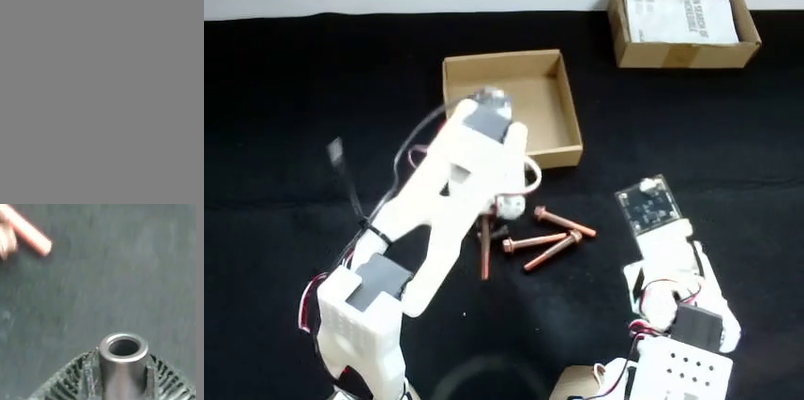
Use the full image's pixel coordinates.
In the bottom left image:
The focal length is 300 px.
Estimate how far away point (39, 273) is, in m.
0.194
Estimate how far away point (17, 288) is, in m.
0.188
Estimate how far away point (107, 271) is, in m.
0.211
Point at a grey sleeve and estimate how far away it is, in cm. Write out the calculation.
Location: (123, 386)
Endpoints: (101, 379), (146, 379)
Span in the image = 146 - 101 = 45 px
Physical span ~ 1.8 cm
Distance = focal length * physical span / span in the image = 300 * 1.8 / 45 = 12.0 cm
